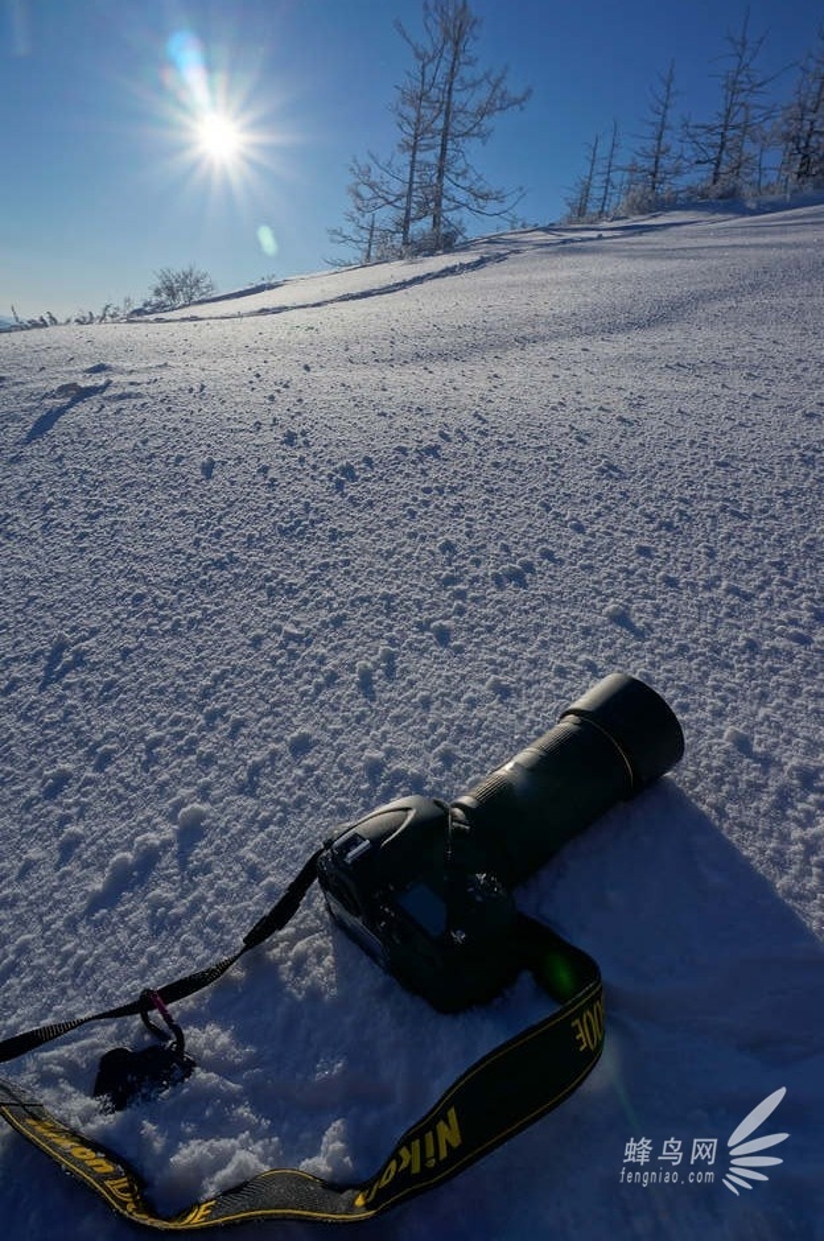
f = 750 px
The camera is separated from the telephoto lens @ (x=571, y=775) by 54.6 centimeters.
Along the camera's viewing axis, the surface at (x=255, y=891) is 56.2 centimeters out.
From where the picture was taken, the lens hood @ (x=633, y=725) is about 56.0 centimeters away.
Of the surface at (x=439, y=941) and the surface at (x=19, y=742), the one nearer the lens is the surface at (x=439, y=941).
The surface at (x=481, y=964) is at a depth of 45.1 centimeters.
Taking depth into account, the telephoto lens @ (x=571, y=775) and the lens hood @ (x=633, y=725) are 6.2 centimeters apart.
